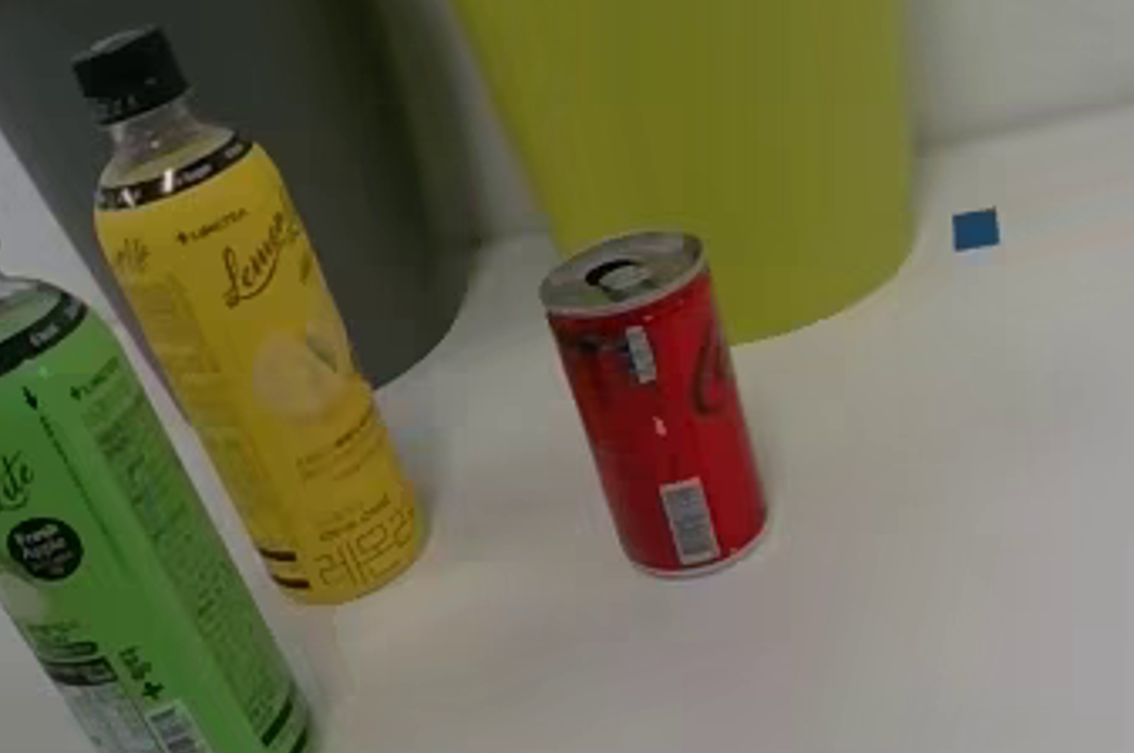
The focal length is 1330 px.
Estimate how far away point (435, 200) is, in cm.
73.5
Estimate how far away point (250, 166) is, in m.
0.424
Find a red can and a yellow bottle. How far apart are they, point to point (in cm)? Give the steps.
Red can: at (641, 344), depth ≈ 39.5 cm
Yellow bottle: at (210, 247), depth ≈ 41.8 cm
Gap across the image ≈ 13.8 cm
Depth gap = 41.8 - 39.5 = 2.3 cm
Distance = √(gap across the image² + depth gap²) = √(13.8² + 2.3²) = 14.0 cm
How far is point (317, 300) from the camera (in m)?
0.451
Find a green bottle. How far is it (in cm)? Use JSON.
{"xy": [25, 425], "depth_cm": 33.0}
